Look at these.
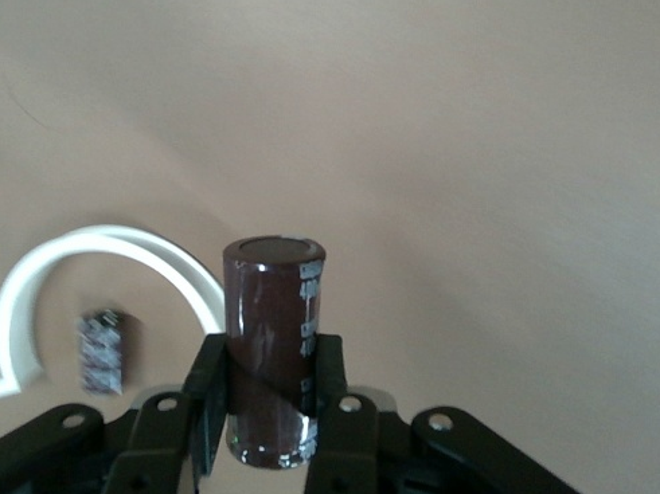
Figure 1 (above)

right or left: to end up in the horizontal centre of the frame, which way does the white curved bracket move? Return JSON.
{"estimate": "right"}

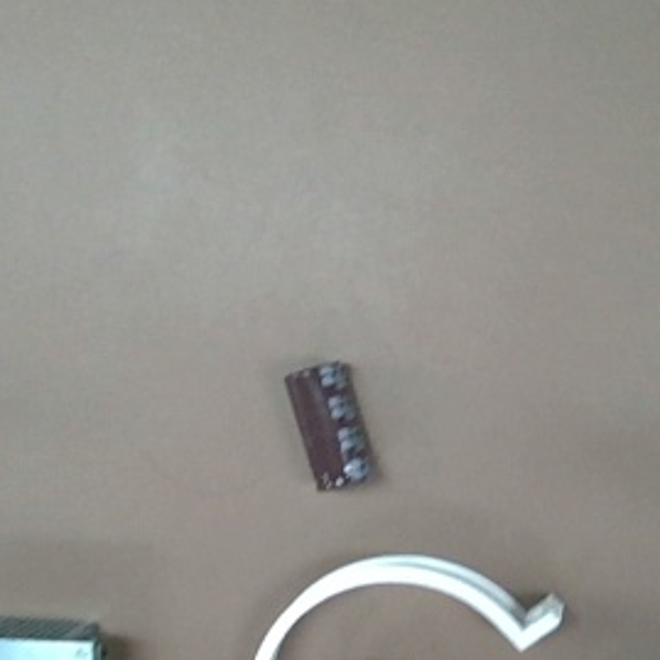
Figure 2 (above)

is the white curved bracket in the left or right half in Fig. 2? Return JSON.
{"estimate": "right"}

